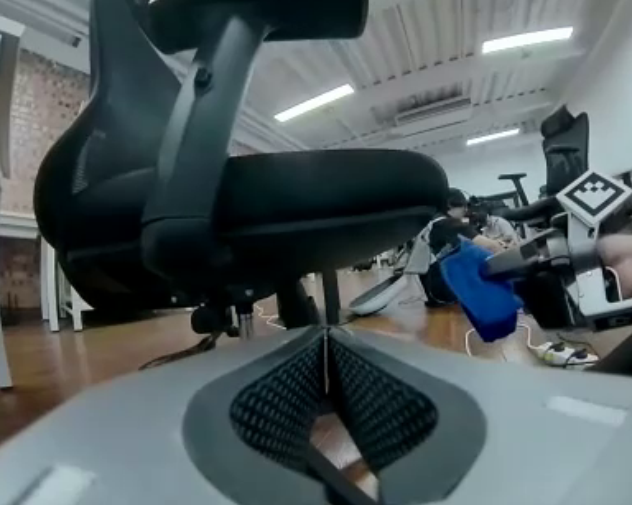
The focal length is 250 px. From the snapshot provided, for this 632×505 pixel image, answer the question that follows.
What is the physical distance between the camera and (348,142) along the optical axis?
193.64 inches

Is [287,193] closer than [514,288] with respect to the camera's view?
Yes

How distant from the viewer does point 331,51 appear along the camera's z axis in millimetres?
2560

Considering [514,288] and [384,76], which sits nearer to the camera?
[514,288]

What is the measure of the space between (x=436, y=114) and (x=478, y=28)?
1.729m

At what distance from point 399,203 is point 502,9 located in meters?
4.045

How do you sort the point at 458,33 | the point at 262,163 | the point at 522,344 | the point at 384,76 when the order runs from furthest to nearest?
1. the point at 384,76
2. the point at 458,33
3. the point at 522,344
4. the point at 262,163

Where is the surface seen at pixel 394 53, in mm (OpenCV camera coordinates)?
(1104, -2723, 2652)

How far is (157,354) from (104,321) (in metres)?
1.034

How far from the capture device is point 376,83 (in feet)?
10.867

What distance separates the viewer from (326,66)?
2.840 meters

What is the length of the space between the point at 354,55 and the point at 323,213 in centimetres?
363.1

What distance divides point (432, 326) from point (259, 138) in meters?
3.955

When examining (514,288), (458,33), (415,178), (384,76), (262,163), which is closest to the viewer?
(262,163)

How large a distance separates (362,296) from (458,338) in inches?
32.19

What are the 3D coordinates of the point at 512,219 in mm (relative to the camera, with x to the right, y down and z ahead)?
(1346, -174, 1426)

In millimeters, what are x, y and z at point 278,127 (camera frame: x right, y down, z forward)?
(-667, -2178, 3956)

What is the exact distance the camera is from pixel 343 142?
4.913m

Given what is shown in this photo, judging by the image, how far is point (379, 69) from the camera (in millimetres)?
3000

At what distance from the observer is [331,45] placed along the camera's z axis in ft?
7.986

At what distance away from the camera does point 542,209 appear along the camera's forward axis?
116.1cm

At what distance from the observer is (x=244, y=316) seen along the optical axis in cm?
37.6

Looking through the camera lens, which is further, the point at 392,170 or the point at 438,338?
the point at 438,338
